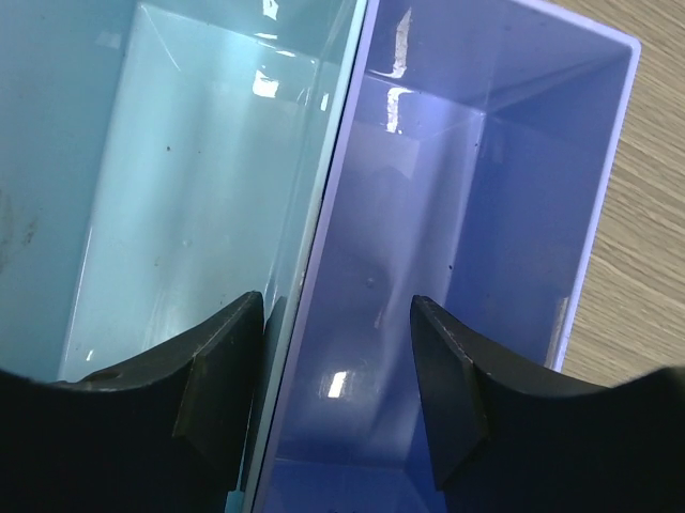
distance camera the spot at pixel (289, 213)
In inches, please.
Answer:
Roughly 6.1 in.
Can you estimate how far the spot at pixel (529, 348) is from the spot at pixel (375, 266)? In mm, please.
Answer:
Roughly 67 mm.
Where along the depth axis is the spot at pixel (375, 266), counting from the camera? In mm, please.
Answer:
Roughly 174 mm.
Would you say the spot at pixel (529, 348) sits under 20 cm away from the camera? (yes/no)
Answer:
Yes.
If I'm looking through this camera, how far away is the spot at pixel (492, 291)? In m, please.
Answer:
Roughly 0.153 m.
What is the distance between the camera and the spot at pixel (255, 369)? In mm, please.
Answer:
Roughly 133 mm.
